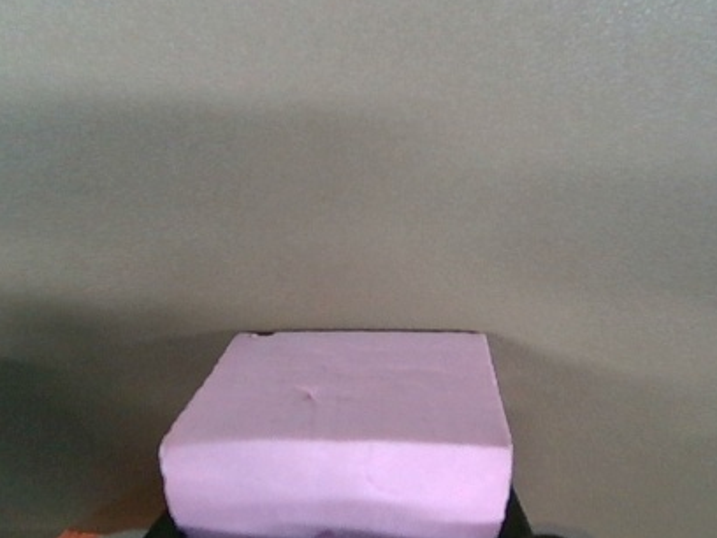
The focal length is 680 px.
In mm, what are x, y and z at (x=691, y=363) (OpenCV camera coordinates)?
(86, 24, 171)

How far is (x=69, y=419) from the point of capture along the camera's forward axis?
0.646ft

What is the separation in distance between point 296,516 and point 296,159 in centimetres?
8.4

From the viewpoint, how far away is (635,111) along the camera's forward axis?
6.05 inches

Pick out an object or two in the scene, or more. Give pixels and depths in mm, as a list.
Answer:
- pink cube [340,487]: 115 mm

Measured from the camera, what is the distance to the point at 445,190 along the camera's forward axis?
0.538 feet

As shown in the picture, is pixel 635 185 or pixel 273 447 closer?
pixel 273 447

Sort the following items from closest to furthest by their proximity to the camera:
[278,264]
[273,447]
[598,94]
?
[273,447] < [598,94] < [278,264]

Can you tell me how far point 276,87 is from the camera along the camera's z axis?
161 mm

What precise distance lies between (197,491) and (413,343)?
0.06 m

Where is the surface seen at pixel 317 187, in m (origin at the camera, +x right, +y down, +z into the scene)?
(-0.010, -0.020, 0.167)

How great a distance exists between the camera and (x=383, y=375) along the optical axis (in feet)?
0.46

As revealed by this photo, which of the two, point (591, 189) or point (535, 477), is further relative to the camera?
point (535, 477)

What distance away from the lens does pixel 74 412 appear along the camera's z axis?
0.20 meters

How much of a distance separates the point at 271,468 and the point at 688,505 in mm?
129

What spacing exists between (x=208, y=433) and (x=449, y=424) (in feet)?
0.14

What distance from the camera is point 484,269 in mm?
169

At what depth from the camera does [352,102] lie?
0.16m
